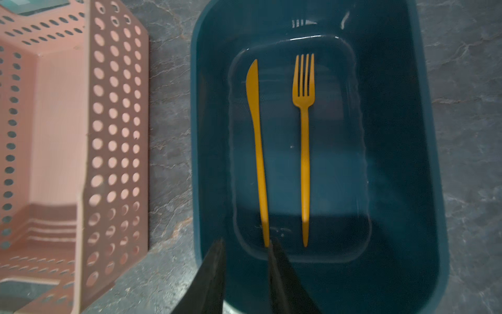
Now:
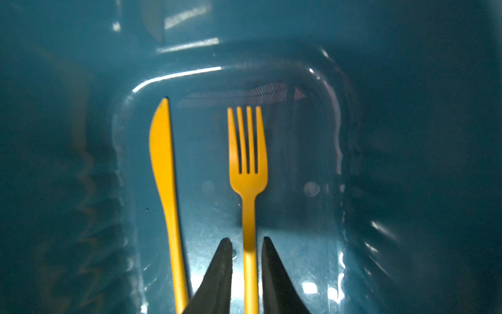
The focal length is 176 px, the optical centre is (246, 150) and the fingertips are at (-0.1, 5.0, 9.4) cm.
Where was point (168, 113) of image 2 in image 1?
[257, 66]
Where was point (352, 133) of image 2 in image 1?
[360, 66]
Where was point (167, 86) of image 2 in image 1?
[257, 52]
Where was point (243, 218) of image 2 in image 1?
[301, 120]
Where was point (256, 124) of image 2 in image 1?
[310, 64]
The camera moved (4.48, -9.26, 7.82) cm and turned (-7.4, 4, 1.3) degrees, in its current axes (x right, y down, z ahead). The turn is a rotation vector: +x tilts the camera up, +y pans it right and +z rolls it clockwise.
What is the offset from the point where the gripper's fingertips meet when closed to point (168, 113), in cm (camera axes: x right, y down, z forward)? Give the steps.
Same point in image 1: (257, 66)
Lens distortion: small, but non-square pixels can throw off triangulation
Depth: about 10.8 cm
Right of the camera: about -4.8 cm
Down from the camera: about -2.1 cm
From the fingertips = (right, down, depth) - fingertips = (-4.8, -2.1, 10.8) - (-0.1, 5.0, 9.4) = (-4.7, -7.1, 1.4) cm
Would the fingertips close on that exact spot? no
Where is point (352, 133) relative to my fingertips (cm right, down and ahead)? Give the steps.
Same point in image 1: (360, 66)
Lens distortion: small, but non-square pixels can throw off triangulation
Depth: about 9.0 cm
Right of the camera = (x - centre x) * depth / focal length = (352 - 246) * 9.0 / 176 = 5.4 cm
Down from the camera = (y - centre y) * depth / focal length = (133 - 150) * 9.0 / 176 = -0.9 cm
From the fingertips = (right, down, depth) - fingertips = (5.4, -0.9, 9.0) - (-0.1, 5.0, 9.4) = (5.5, -5.9, -0.4) cm
Would the fingertips close on that exact spot? no
